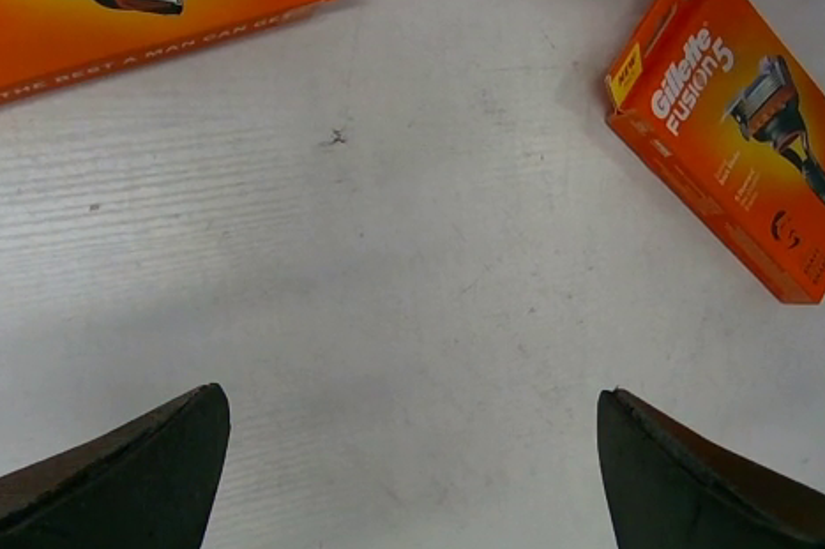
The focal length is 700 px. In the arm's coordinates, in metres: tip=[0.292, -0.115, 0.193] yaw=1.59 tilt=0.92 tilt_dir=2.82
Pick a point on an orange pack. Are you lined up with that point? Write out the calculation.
Orange pack: pixel (718, 108)
Spot straight below the gripper: (273, 345)
Offset right in the picture ≈ 0.231 m
Offset up in the picture ≈ 0.126 m
Picture right, in the arm's axes = (cos(yaw), sin(yaw)) = (cos(1.59), sin(1.59)) = (-0.019, 1.000)
Picture up, in the arm's axes = (-sin(yaw), cos(yaw)) = (-1.000, -0.019)
Move = offset right × picture right + offset up × picture up = 0.231 × (-0.019, 1.000) + 0.126 × (-1.000, -0.019) = (-0.130, 0.229) m
Target = tip + move = (0.292, -0.115) + (-0.130, 0.229) = (0.162, 0.114) m
Distance to move = √((-0.130)² + 0.229²) = 0.263 m
Lined up (within 0.02 m)? 0.263 ≥ 0.02, so no
